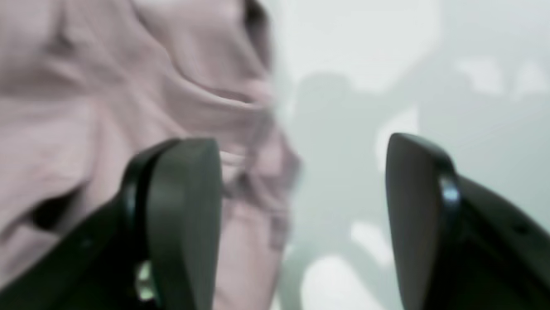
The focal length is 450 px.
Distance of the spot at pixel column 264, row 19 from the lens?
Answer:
218 mm
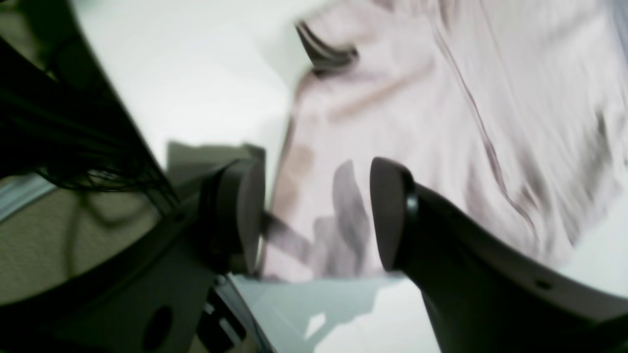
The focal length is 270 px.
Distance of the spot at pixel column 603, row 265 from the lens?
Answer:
319 mm
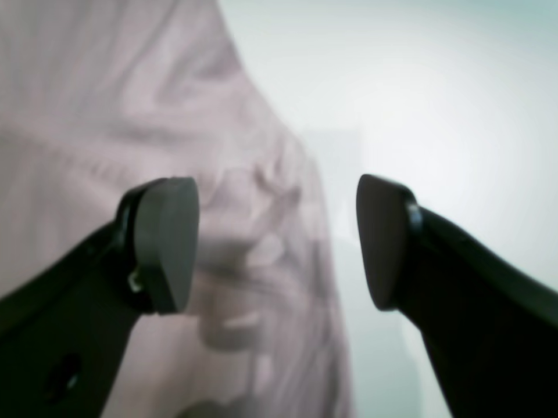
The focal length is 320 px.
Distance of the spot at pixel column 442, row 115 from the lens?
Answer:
219 mm
